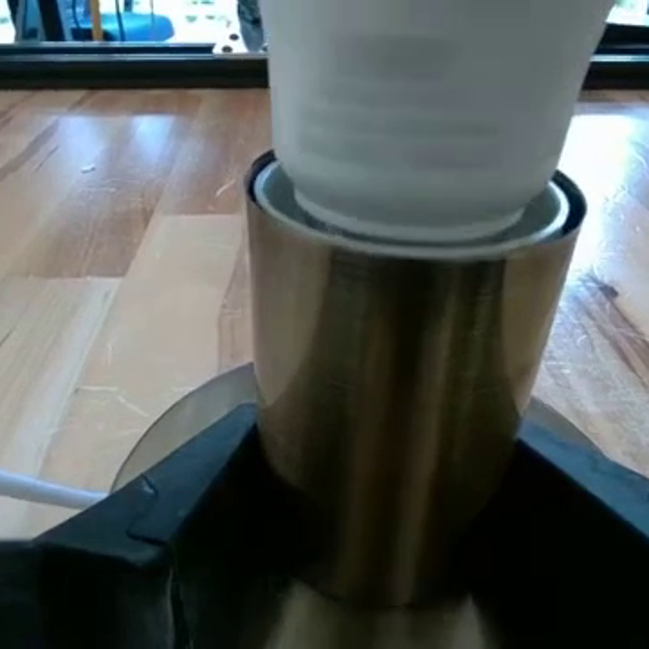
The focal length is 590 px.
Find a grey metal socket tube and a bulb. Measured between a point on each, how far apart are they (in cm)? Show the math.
Grey metal socket tube: pixel (401, 325), depth ≈ 6.4 cm
Bulb: pixel (426, 87), depth ≈ 5.1 cm
Offset across the image ≈ 2.1 cm
Depth offset = 6.4 - 5.1 = 1.3 cm
Total distance = √(offset across the image² + depth offset²) = √(2.1² + 1.3²) = 2.5 cm
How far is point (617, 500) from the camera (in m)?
0.067
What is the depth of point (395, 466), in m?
0.077
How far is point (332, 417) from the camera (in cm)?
7.5
